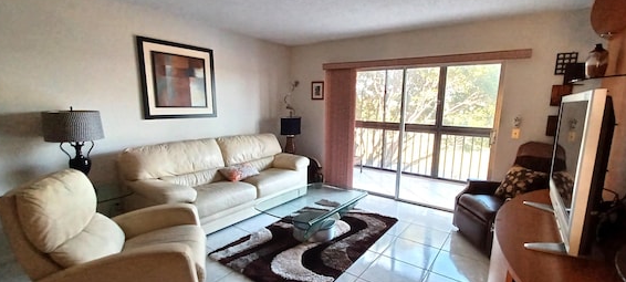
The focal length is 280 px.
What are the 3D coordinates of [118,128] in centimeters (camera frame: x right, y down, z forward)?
(-200, -12, 298)

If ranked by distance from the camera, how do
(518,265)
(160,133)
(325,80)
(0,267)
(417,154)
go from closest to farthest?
(518,265)
(0,267)
(160,133)
(325,80)
(417,154)

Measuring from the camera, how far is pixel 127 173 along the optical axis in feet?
9.07

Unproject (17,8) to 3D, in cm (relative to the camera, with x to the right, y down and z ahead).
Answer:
(-233, -105, 231)

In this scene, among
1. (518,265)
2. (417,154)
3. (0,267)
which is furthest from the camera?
(417,154)

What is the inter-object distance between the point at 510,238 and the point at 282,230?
7.07 feet

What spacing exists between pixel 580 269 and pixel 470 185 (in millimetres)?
2135

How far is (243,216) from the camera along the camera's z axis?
10.3ft

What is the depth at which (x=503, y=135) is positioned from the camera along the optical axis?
3109 millimetres

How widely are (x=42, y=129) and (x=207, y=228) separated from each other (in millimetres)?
1611

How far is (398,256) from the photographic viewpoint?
248 cm

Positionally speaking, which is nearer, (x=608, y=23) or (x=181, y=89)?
(x=608, y=23)

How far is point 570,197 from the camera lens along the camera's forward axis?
1.03 meters

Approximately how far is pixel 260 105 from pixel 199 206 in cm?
221

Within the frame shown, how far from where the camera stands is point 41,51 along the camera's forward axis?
2.45 meters

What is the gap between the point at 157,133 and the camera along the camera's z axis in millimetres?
3291

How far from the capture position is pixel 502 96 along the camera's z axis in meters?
3.07

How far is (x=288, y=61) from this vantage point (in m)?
4.83

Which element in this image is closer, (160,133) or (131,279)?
(131,279)

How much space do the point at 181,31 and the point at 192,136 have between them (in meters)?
1.26

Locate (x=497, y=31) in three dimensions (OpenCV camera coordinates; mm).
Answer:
(2013, -1192, 3021)

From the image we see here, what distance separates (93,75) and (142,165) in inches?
37.6

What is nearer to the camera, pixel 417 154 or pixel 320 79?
pixel 320 79
